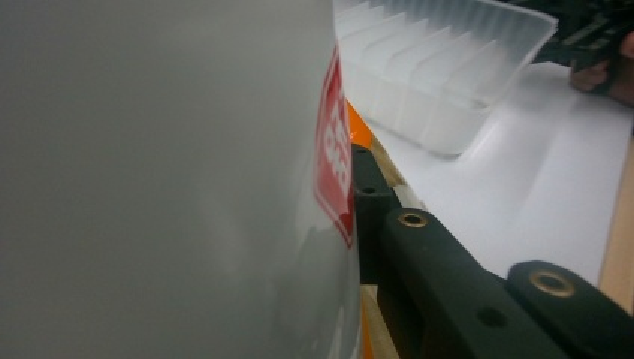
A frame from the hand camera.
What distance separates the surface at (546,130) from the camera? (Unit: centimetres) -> Around 32.3 centimeters.
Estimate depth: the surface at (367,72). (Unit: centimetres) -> Around 26.0 centimeters.
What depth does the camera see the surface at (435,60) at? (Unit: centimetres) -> Around 35.8 centimeters.
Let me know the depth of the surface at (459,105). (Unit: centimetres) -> Around 22.9 centimeters.
